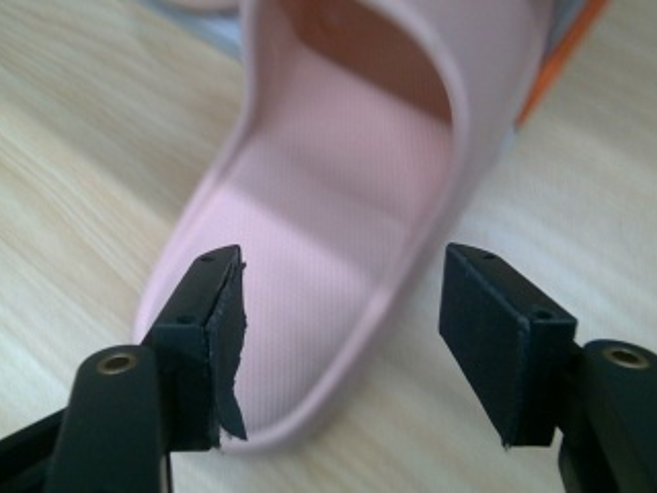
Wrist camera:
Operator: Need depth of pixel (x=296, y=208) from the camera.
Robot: 200 millimeters or so.
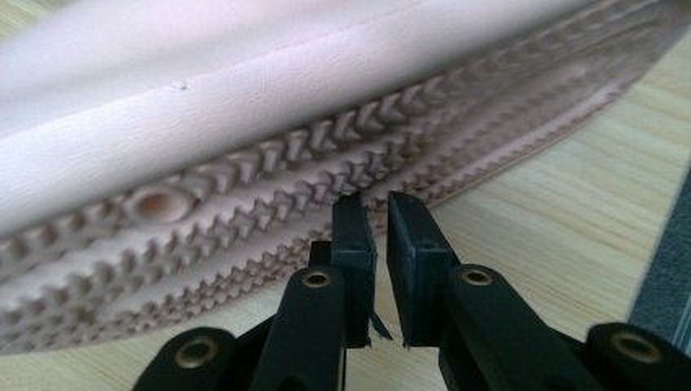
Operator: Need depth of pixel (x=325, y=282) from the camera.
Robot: 70 millimeters or so.
